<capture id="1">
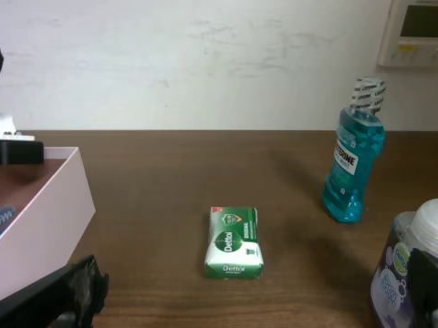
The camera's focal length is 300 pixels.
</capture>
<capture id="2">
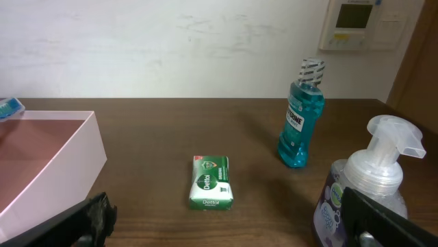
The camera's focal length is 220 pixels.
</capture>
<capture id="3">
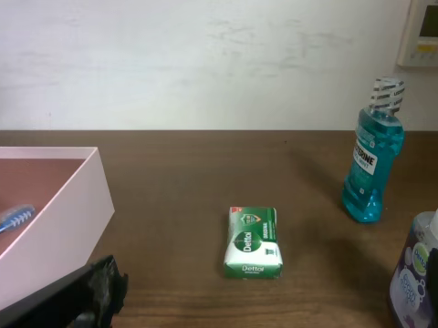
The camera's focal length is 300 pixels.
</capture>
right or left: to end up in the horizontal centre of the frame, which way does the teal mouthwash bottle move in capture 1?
Left
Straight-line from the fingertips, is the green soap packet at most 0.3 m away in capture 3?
Yes
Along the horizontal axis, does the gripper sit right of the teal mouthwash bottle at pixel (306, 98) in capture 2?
No
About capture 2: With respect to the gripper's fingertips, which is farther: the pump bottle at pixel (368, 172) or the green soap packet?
The green soap packet
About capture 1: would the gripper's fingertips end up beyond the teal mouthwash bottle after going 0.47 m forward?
Yes
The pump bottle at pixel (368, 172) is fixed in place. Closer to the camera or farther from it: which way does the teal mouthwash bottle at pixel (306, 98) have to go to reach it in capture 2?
Closer
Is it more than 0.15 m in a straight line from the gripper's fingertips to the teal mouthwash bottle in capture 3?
Yes
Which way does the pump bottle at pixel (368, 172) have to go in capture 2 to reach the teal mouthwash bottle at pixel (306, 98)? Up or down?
Up
